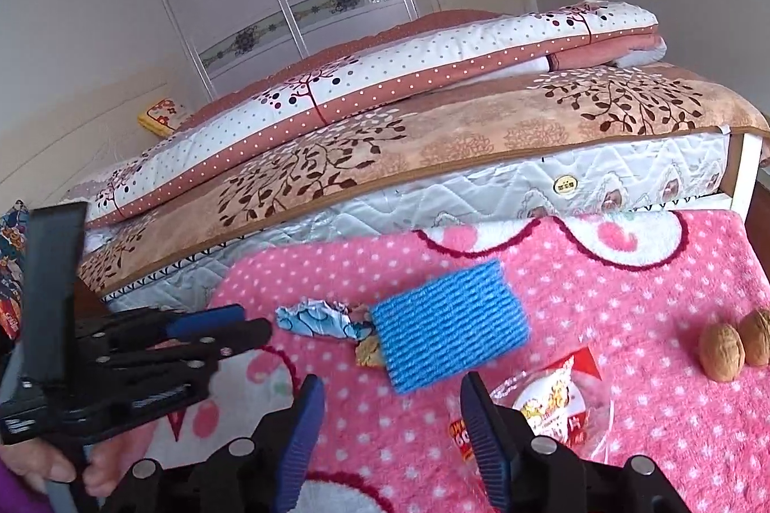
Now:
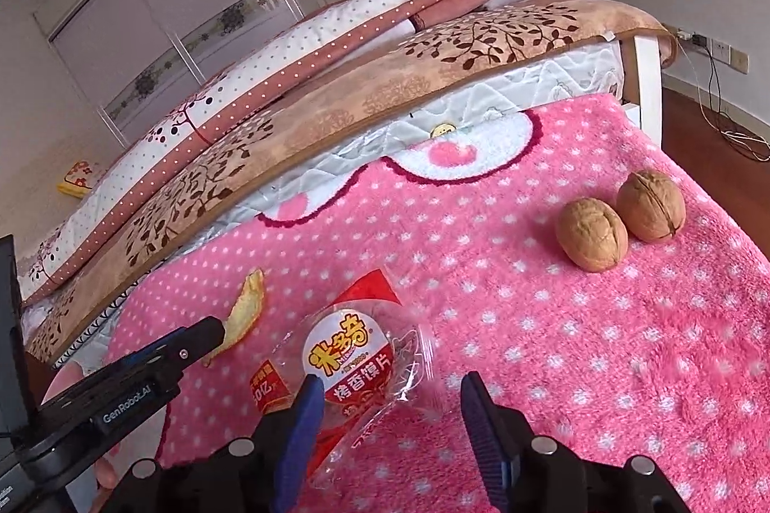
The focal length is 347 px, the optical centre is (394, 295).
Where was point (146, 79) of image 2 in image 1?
[247, 36]
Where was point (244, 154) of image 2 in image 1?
[374, 149]
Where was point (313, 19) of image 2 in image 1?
[455, 30]
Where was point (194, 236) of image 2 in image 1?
[301, 216]
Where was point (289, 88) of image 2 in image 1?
[418, 92]
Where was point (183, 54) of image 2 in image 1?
[290, 21]
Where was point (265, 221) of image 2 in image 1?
[427, 242]
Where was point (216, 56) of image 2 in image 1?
[323, 31]
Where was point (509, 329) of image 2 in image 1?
[656, 412]
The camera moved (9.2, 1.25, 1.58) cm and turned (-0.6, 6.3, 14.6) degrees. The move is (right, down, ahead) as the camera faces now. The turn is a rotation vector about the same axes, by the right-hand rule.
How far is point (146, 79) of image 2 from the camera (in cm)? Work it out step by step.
Match in image 1: (247, 36)
Lens distortion: too large to triangulate
Depth ≈ 173.6 cm
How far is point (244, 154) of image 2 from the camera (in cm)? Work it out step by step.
Match in image 1: (374, 149)
Lens distortion: too large to triangulate
Depth ≈ 47.2 cm
